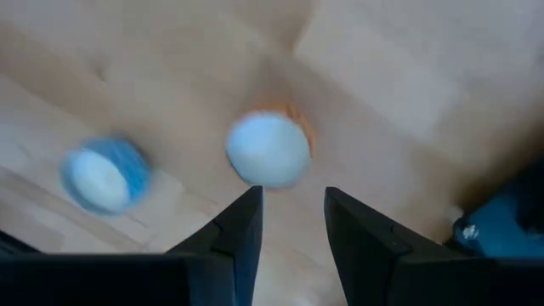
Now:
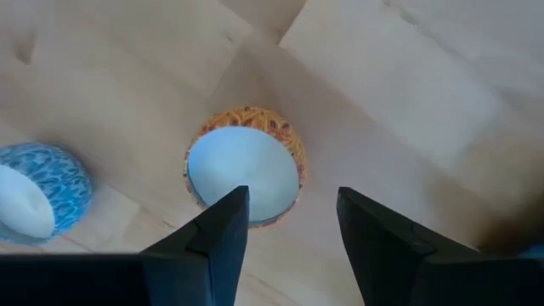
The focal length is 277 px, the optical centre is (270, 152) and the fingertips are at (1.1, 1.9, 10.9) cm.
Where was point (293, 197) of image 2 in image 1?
[306, 166]
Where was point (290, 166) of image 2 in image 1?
[303, 143]
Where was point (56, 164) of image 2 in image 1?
[127, 154]
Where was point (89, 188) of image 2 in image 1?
[149, 172]
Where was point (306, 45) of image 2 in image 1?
[313, 52]
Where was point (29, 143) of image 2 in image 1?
[105, 138]
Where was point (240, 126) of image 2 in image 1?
[267, 117]
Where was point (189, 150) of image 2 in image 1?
[227, 136]
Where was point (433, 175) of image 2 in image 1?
[414, 146]
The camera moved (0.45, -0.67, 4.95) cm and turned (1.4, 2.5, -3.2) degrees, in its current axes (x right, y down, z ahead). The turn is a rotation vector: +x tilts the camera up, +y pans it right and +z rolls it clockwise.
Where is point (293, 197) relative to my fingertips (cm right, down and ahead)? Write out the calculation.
Match in image 1: (306, 166)
Lens distortion: small
Corrected for the turn = (306, 166) rotated by (-1.4, -2.5, 3.2) degrees = (293, 174)
Parallax in y = 174 - 197 = -23 px
Pixels from centre = 174 - 152 = 22 px
Depth = (focal length * move down - pixels from centre * move ahead) / parallax = (277 * (-0.67) - 22 * 4.95) / (-23) = (-185.59 - 108.9) / (-23) = -294.49 / (-23) = 12.8 cm
Right of the camera = (x - centre x) * depth / focal length = (293 - 270) * 12.8 / 277 = 1.1 cm
Down from the camera = (y - centre y) * depth / focal length = (197 - 152) * 12.8 / 277 = 2.1 cm
From the fingertips = (right, down, depth) - fingertips = (1.1, 2.1, 12.8) - (1.1, 1.9, 10.9) = (0.0, 0.2, 1.9) cm
Between the fingers? no
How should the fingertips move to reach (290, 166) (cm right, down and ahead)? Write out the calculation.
Match in image 1: (303, 143)
Lens distortion: small
Corrected for the turn = (303, 143) rotated by (-1.4, -2.5, 3.2) degrees = (291, 151)
Parallax in y = 151 - 166 = -15 px
Pixels from centre = 151 - 152 = -1 px
Depth = (focal length * move down - pixels from centre * move ahead) / parallax = (277 * (-0.67) - (-1) * 4.95) / (-15) = (-185.59 - (-4.95)) / (-15) = -180.64 / (-15) = 12.0 cm
Right of the camera = (x - centre x) * depth / focal length = (290 - 270) * 12.0 / 277 = 0.9 cm
Down from the camera = (y - centre y) * depth / focal length = (166 - 152) * 12.0 / 277 = 0.6 cm
From the fingertips = (right, down, depth) - fingertips = (0.9, 0.6, 12.0) - (1.1, 1.9, 10.9) = (-0.2, -1.3, 1.1) cm
Between the fingers? no
